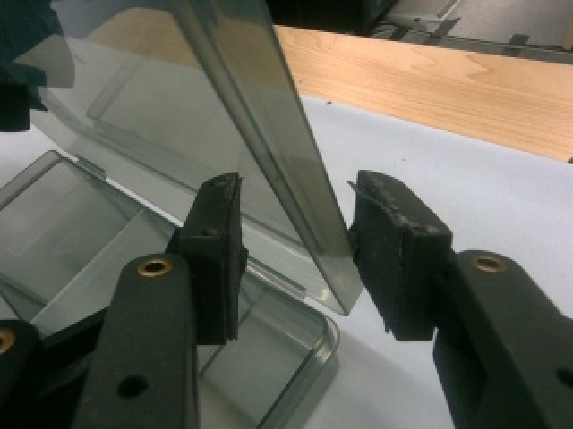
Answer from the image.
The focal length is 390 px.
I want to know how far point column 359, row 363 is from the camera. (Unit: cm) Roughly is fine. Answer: 15 centimetres.
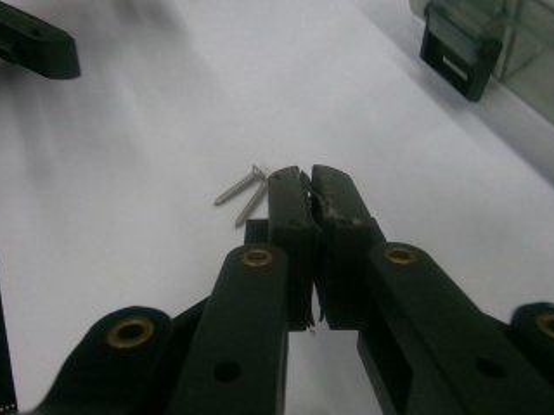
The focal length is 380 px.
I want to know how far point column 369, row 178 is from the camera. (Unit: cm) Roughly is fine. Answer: 13 centimetres.
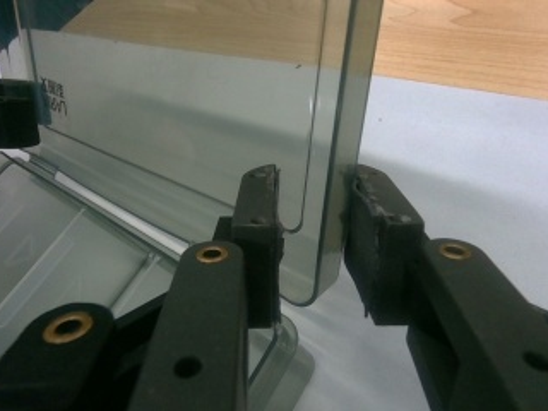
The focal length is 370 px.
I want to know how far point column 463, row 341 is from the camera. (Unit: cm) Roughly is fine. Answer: 5 centimetres.
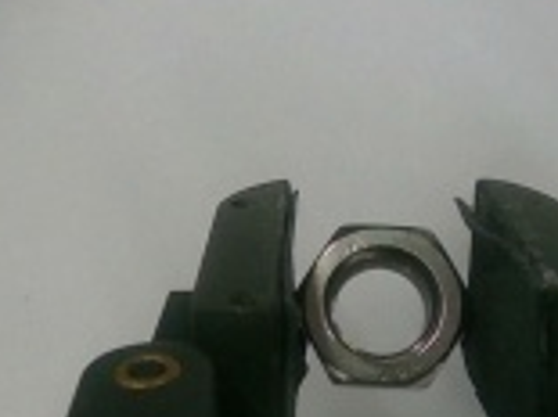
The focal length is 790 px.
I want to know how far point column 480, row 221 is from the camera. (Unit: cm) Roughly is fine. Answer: 10 centimetres.
